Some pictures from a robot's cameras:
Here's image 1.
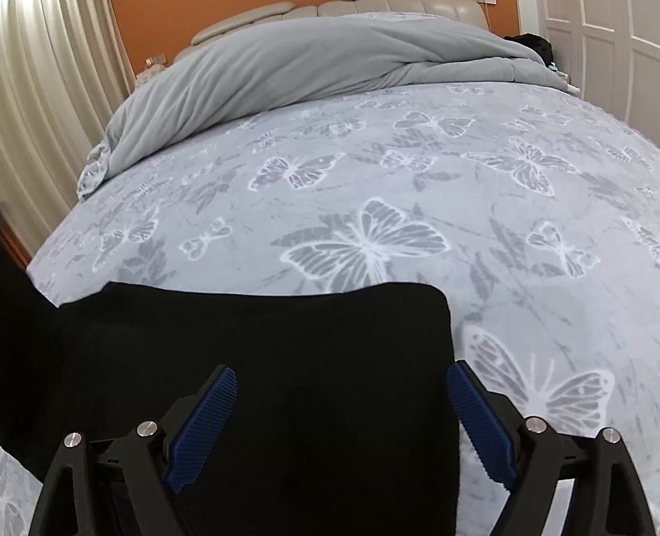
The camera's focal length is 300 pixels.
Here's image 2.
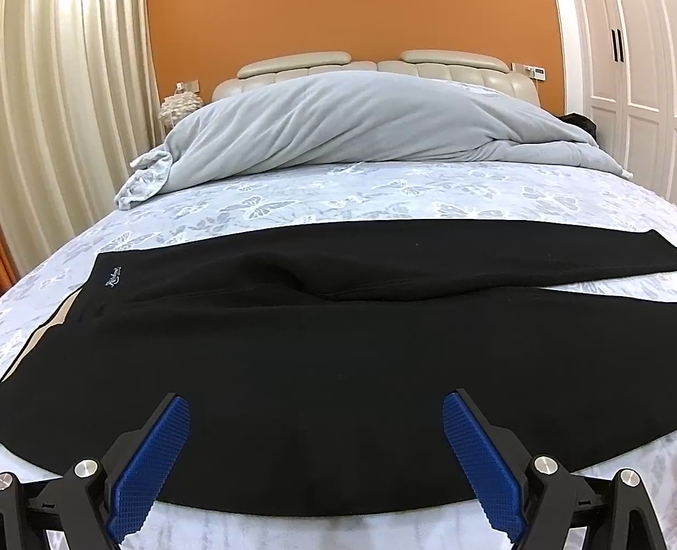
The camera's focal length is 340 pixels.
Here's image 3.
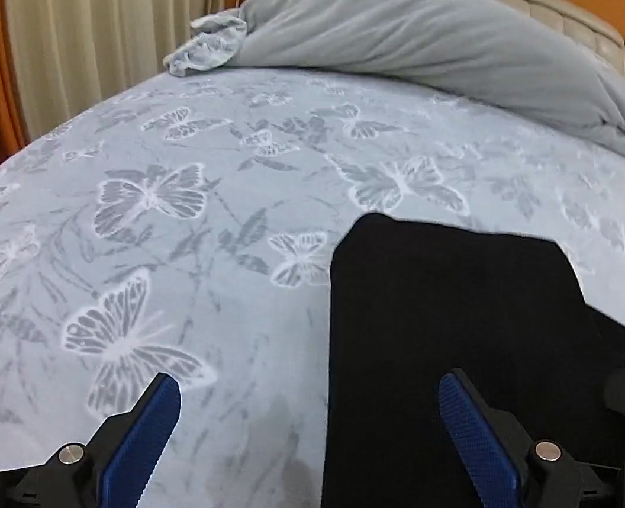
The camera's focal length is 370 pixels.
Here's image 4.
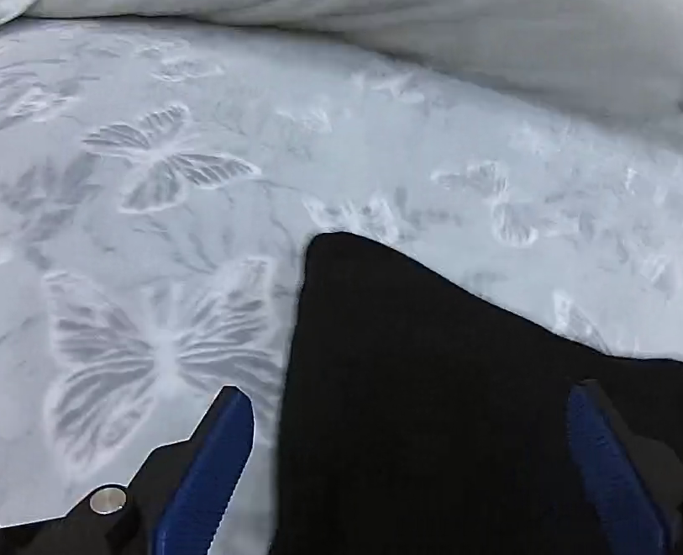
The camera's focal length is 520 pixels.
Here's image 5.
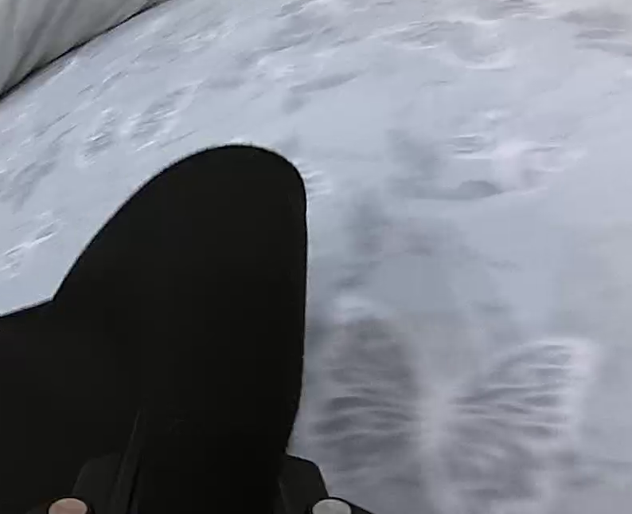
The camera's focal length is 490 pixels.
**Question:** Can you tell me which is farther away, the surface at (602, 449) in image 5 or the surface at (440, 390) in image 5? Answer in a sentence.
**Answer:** For the surface at (602, 449) in image 5 versus the surface at (440, 390) in image 5, the deeper object is the surface at (440, 390) in image 5.

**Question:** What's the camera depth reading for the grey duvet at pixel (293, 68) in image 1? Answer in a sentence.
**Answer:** Measured from the camera, the grey duvet at pixel (293, 68) in image 1 is 63.9 cm away.

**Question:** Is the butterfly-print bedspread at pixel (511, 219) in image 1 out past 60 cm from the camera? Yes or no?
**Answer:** No.

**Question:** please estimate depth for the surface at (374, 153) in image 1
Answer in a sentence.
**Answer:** Along the camera's viewing axis, the surface at (374, 153) in image 1 is 37.8 cm out.

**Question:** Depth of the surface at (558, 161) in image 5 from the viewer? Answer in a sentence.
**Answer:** The surface at (558, 161) in image 5 lies at roughly 23.1 cm from the camera.

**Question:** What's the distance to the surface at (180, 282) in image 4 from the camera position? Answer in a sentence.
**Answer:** The estimated depth of the surface at (180, 282) in image 4 from the camera is 29.4 cm.

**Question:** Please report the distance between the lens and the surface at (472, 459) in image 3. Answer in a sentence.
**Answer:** The depth of the surface at (472, 459) in image 3 is 8.3 cm.

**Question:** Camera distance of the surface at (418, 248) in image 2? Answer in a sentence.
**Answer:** The camera is separated from the surface at (418, 248) in image 2 by 35.4 cm.

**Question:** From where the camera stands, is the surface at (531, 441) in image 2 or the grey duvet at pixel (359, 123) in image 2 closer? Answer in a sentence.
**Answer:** Of the surface at (531, 441) in image 2 and the grey duvet at pixel (359, 123) in image 2, the camera is closer to the surface at (531, 441) in image 2.

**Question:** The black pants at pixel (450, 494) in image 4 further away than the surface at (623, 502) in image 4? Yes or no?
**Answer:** Yes.

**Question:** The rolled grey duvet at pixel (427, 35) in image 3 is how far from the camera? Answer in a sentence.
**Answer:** The camera is separated from the rolled grey duvet at pixel (427, 35) in image 3 by 65.8 cm.

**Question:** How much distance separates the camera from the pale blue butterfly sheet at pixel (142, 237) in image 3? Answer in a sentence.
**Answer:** The pale blue butterfly sheet at pixel (142, 237) in image 3 appears at a camera distance of 28.5 cm.

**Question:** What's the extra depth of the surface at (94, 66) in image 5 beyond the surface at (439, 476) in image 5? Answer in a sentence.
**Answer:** The offset in depth of the surface at (94, 66) in image 5 relative to the surface at (439, 476) in image 5 is 47.2 cm.

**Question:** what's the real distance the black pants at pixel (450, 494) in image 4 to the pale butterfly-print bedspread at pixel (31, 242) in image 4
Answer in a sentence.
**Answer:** The 3D distance between the black pants at pixel (450, 494) in image 4 and the pale butterfly-print bedspread at pixel (31, 242) in image 4 comes to 28.0 cm.

